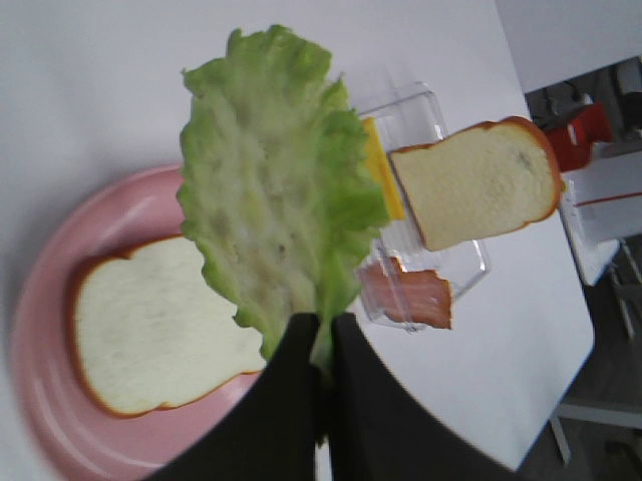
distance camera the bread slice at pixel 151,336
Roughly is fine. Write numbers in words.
Twenty-nine centimetres
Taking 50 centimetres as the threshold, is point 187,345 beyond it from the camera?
No
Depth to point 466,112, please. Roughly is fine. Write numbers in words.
Sixty centimetres
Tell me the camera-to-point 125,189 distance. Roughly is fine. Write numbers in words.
Twenty-nine centimetres
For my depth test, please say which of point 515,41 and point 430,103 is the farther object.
Point 515,41
